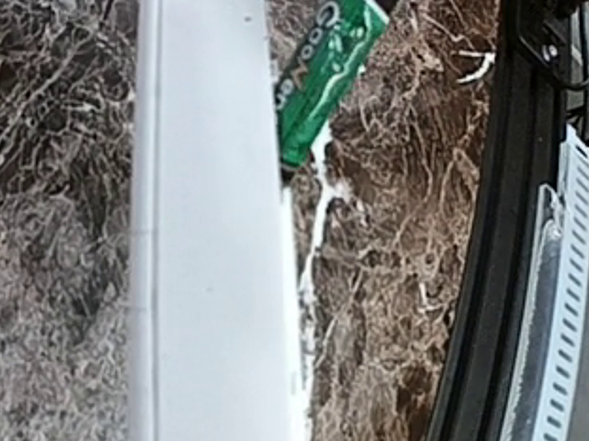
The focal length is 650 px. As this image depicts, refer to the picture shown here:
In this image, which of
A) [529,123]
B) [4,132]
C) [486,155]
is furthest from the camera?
[529,123]

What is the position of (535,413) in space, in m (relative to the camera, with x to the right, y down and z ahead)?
(0.146, 0.115, 0.361)

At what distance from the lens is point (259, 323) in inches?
3.34

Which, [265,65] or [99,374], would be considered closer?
[265,65]

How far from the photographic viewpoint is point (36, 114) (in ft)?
0.748

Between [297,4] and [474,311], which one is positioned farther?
[474,311]

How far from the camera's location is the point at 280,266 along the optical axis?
88 mm

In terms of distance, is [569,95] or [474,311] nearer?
[474,311]

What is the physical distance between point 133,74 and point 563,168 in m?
0.316

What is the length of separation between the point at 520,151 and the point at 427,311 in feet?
0.490

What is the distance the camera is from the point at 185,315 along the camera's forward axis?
0.083m

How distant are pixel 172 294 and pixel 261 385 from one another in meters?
0.017

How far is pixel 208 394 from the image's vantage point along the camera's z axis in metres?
0.080

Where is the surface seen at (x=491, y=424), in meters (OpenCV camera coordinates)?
(0.111, 0.112, 0.338)

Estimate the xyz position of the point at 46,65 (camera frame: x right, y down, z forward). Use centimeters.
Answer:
(-9.6, -6.1, 23.4)

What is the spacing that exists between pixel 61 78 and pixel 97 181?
44mm

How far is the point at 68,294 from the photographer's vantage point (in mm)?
220

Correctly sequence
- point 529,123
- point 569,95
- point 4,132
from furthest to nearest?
point 569,95
point 529,123
point 4,132

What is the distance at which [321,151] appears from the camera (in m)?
0.307

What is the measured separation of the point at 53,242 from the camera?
0.728 feet

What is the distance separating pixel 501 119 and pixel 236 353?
1.191ft

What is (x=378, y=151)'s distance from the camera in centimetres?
32.9
